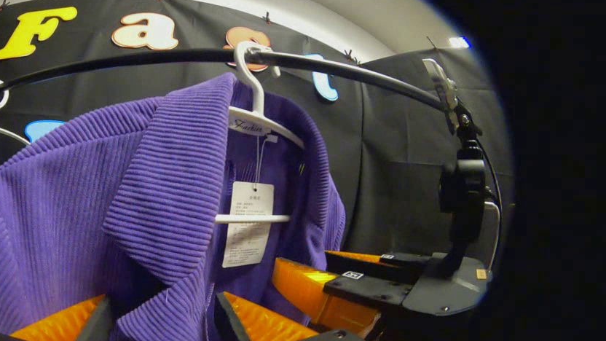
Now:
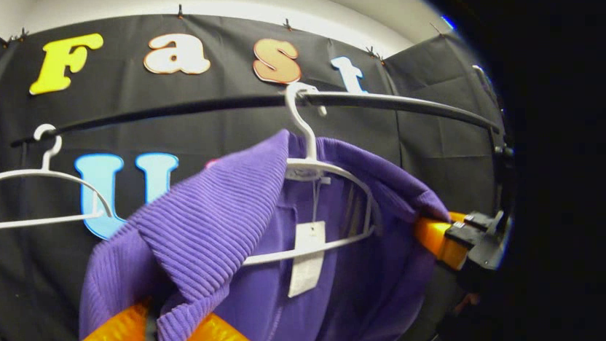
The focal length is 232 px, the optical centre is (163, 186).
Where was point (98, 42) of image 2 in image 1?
[72, 15]
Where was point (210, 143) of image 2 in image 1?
hidden
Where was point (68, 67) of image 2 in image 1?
[36, 35]
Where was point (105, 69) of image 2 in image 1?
[72, 39]
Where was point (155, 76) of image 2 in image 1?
[120, 49]
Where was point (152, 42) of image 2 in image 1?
[125, 18]
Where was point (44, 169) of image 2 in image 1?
out of view
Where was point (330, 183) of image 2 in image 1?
[276, 143]
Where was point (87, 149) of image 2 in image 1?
[39, 114]
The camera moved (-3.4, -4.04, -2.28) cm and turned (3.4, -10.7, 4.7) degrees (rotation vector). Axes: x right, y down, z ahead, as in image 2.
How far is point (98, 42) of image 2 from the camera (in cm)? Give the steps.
In image 1: (72, 15)
Lens distortion: too large to triangulate
Estimated depth: about 76.0 cm
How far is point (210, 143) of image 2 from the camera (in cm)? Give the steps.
In image 1: hidden, so can't triangulate
Estimated depth: about 67.9 cm
